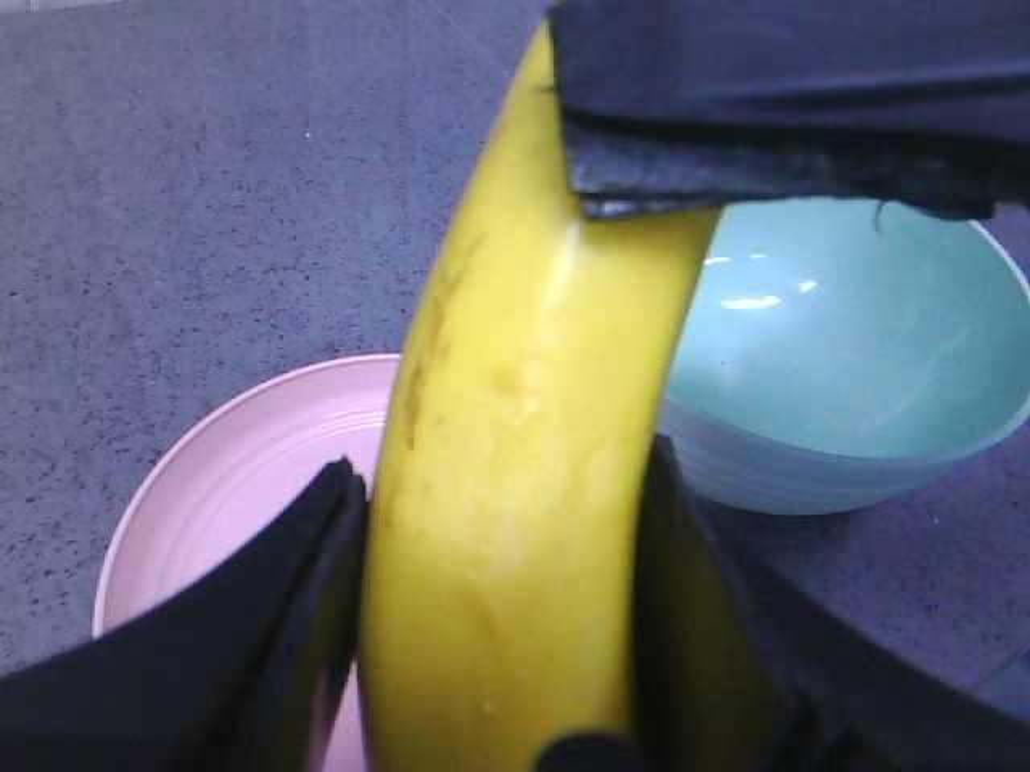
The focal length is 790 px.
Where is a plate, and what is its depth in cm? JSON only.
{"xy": [242, 465], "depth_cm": 31.9}
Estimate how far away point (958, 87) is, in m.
0.080
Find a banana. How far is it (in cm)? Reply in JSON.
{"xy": [494, 634], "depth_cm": 9.7}
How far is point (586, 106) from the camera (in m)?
0.094
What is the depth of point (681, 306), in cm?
11.2
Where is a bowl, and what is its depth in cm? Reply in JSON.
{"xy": [853, 354], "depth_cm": 38.0}
